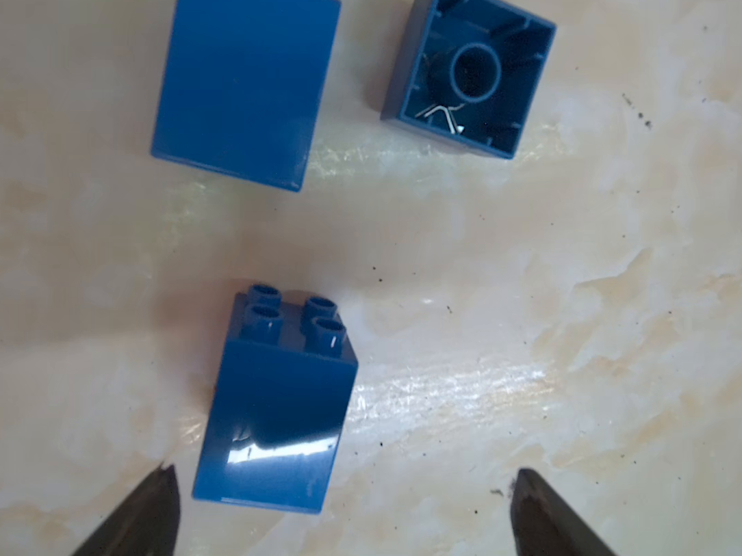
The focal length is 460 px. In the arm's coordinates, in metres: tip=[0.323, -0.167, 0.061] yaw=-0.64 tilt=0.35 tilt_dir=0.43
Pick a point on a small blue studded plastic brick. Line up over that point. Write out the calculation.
Small blue studded plastic brick: at (277, 425)
Going straight down, the gripper lands at: (335, 445)
Error right in the image ≈ -0.013 m
Error up in the image ≈ 0.006 m
Image right, in the arm's axes = (cos(yaw), sin(yaw)) = (cos(-0.64), sin(-0.64)) = (0.802, -0.597)
Image up, in the arm's axes = (-sin(yaw), cos(yaw)) = (0.597, 0.802)
Move = error right × image right + error up × image up = -0.013 × (0.802, -0.597) + 0.006 × (0.597, 0.802) = (-0.007, 0.013) m
Target = tip + move = (0.323, -0.167) + (-0.007, 0.013) = (0.316, -0.154) m
Distance to move = √((-0.007)² + 0.013²) = 0.015 m
Lined up already (within 0.02 m)? 0.015 < 0.02, so yes
